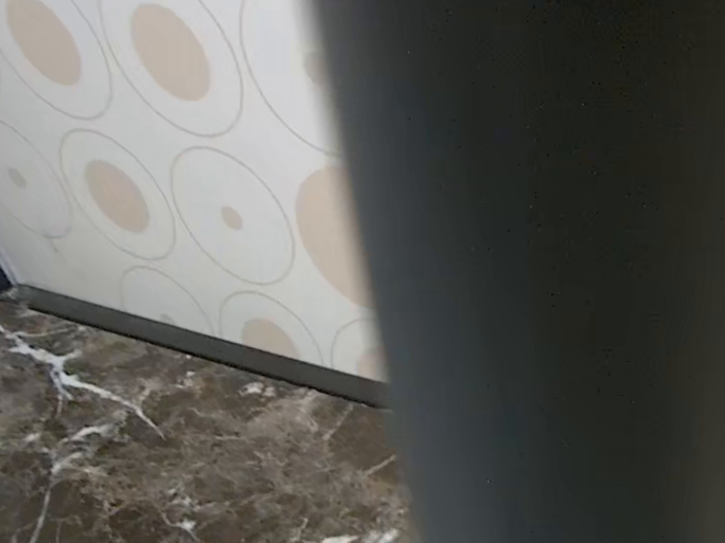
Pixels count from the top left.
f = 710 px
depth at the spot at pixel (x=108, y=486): 52.4 cm
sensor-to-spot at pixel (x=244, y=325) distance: 63.4 cm
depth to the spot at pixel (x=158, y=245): 64.2 cm
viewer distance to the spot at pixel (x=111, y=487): 52.0 cm
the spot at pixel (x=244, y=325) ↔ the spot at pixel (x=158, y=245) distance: 8.7 cm
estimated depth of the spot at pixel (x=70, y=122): 61.6 cm
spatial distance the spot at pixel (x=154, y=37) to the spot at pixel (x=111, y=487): 26.6 cm
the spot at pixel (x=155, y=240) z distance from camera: 63.9 cm
